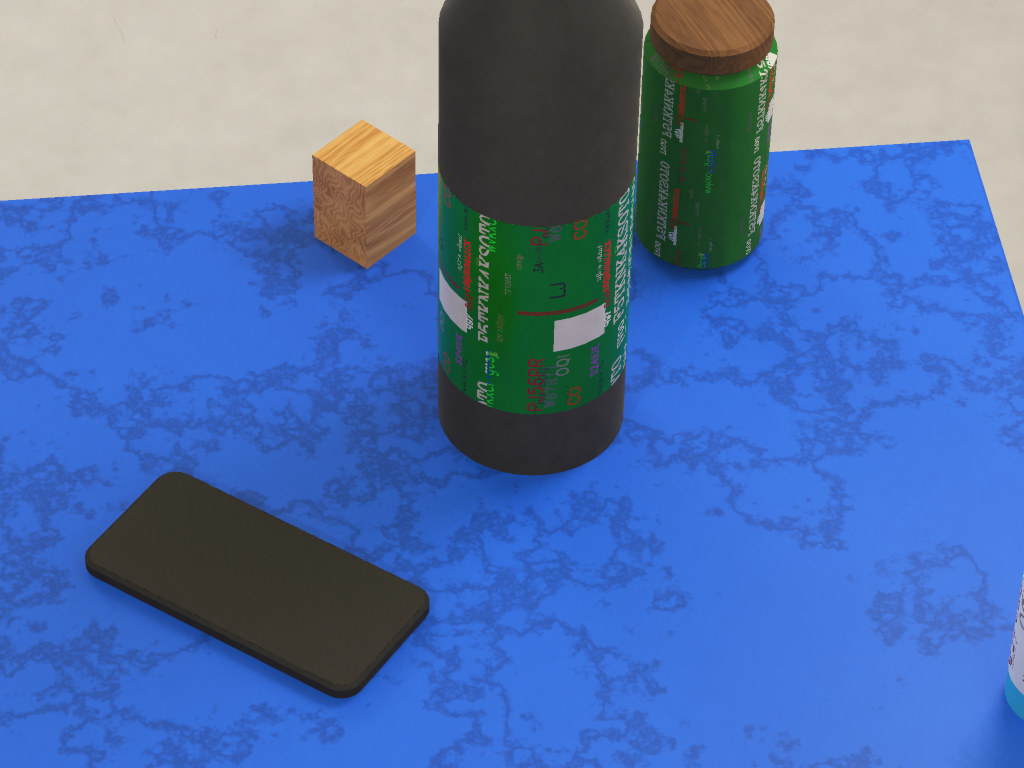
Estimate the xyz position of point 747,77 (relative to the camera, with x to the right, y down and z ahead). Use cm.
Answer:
(11.0, -14.4, 173.8)

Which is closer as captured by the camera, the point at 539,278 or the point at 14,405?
the point at 539,278

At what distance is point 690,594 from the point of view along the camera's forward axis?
1668 mm

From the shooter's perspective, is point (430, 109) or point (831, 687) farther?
point (430, 109)

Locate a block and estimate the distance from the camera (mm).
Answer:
(364, 193), 1785 mm

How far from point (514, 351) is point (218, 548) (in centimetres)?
16.1

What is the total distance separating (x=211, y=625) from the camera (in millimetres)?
1640

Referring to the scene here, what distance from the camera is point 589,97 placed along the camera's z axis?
1567 millimetres

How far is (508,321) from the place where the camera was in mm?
1653

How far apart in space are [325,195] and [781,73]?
162.1 cm

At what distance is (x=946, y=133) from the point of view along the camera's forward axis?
332.6cm

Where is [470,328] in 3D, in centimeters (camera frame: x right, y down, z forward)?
(-1.9, -2.5, 166.9)

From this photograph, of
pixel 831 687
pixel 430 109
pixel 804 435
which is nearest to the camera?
pixel 831 687

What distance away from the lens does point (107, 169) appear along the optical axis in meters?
3.274

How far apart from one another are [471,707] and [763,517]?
17.7 centimetres

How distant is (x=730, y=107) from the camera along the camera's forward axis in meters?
1.743

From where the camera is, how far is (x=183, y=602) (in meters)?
1.648

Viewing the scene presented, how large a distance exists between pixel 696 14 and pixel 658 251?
13.2 cm
